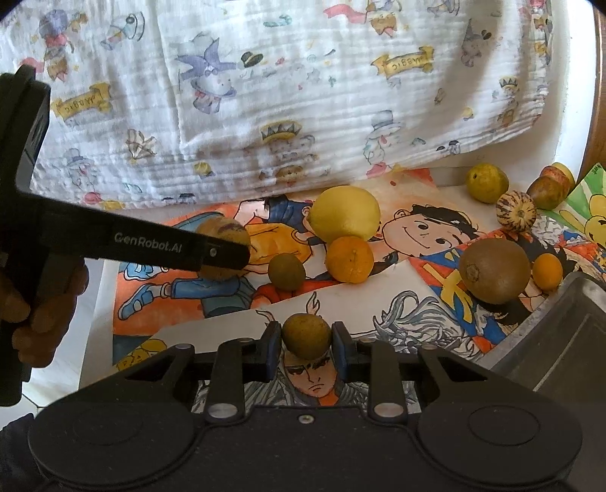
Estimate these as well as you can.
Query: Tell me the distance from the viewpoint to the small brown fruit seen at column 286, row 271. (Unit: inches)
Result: 8.3in
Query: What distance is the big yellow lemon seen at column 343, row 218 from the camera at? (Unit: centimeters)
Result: 22.8cm
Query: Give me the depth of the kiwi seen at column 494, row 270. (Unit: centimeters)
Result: 17.7cm
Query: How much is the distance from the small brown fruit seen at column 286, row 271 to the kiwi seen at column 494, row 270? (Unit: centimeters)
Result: 15.8cm
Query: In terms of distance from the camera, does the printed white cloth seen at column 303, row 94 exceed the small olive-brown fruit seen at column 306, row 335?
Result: yes
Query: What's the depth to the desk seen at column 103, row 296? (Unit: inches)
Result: 8.5in
